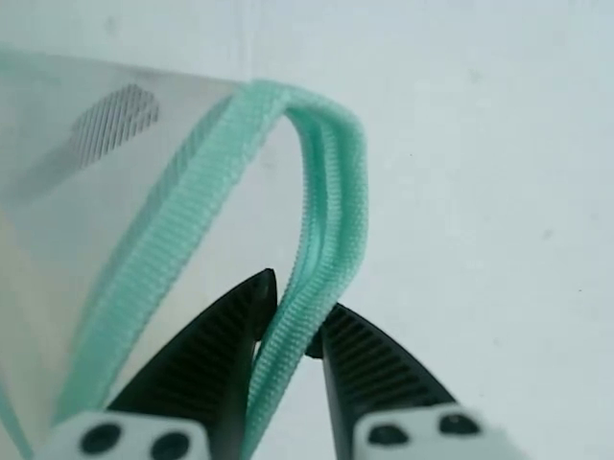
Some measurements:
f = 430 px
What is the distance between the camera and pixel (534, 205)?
around 24.8 centimeters
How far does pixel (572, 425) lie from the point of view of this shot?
around 26.1 centimeters
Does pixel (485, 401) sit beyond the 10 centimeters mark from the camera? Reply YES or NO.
YES
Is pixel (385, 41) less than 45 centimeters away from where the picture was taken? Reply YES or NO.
YES
